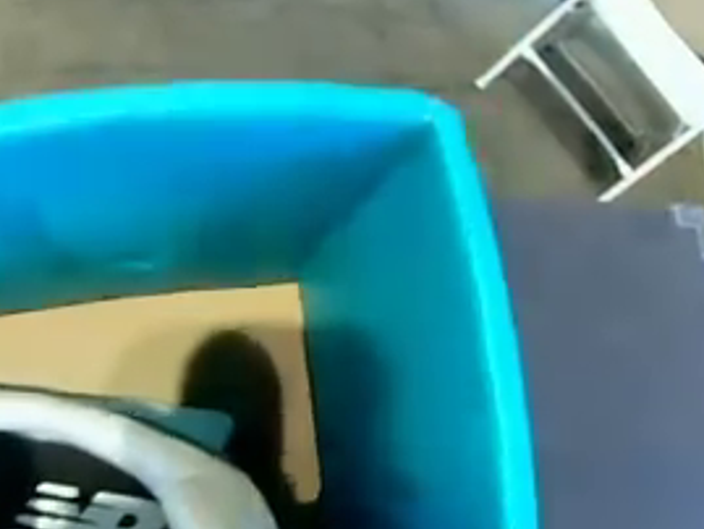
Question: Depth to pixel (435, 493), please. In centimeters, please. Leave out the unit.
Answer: 12.8

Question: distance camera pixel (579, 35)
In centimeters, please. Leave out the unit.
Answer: 167.2

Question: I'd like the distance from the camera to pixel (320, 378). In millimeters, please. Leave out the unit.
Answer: 215

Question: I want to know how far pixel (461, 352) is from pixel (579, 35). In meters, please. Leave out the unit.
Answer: 1.924

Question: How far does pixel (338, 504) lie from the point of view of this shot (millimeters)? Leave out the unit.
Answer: 199

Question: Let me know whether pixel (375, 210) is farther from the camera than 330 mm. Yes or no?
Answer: No

